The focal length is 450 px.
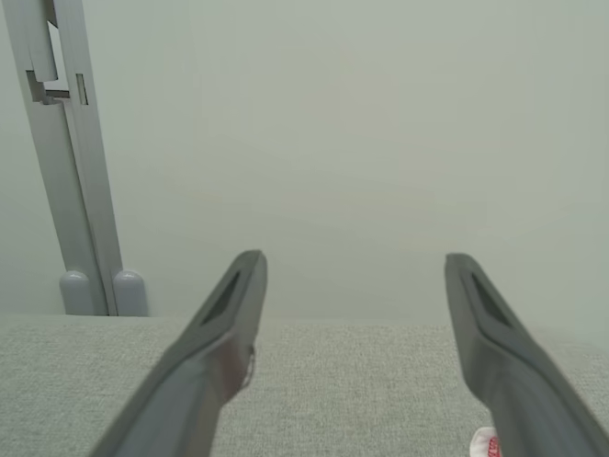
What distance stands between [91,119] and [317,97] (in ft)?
0.884

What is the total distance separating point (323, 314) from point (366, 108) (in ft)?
1.016

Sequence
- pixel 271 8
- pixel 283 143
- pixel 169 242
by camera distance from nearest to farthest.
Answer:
pixel 271 8 → pixel 283 143 → pixel 169 242

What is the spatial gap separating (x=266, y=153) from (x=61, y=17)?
0.870ft

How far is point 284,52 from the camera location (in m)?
0.522

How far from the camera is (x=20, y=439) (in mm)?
250

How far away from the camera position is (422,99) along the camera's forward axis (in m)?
0.548

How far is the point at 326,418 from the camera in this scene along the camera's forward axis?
271 millimetres

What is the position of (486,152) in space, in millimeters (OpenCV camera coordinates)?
(240, -100, 578)

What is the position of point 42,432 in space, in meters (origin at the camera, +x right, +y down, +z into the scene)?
(-0.142, 0.111, 0.255)

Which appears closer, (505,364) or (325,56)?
(505,364)

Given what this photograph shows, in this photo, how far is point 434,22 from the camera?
0.511m

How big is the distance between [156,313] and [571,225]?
0.620 m

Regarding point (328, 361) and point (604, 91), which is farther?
point (604, 91)

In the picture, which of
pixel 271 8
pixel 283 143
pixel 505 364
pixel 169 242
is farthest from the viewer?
pixel 169 242

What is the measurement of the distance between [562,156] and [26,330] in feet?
2.053

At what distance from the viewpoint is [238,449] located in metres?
0.249

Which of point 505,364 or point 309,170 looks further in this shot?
point 309,170

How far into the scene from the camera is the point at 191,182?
0.589m

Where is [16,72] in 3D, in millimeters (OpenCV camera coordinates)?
(-325, -177, 530)

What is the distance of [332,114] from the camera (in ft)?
1.813

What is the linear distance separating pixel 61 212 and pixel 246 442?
477 mm

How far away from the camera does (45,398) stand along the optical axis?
27.9 centimetres
